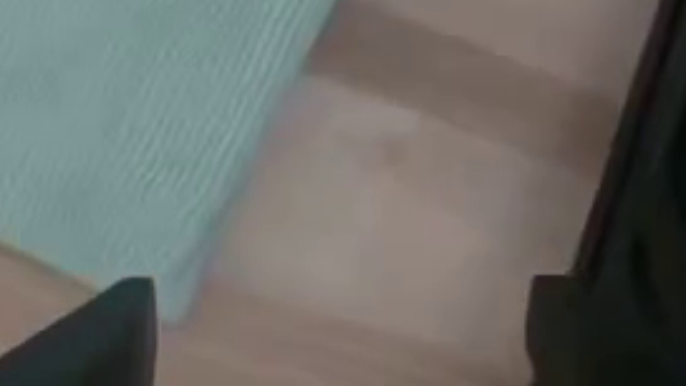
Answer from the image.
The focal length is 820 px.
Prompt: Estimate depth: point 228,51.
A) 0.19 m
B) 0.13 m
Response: A

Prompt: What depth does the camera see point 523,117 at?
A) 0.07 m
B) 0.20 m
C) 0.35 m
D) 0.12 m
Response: B

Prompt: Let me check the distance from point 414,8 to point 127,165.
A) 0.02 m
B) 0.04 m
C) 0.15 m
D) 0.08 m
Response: D

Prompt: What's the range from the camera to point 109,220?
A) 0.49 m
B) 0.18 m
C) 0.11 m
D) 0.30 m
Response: B

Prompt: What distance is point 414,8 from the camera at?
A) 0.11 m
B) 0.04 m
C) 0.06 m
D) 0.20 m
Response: D

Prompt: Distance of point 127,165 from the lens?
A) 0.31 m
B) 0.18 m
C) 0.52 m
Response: B

